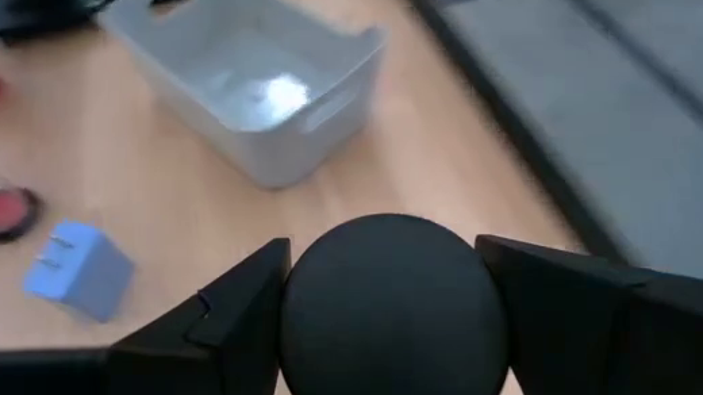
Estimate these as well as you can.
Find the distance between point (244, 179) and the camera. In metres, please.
0.349
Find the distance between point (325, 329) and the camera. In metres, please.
0.086
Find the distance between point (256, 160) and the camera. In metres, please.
0.307
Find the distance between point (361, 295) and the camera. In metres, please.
0.087
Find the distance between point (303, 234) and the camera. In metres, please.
0.324
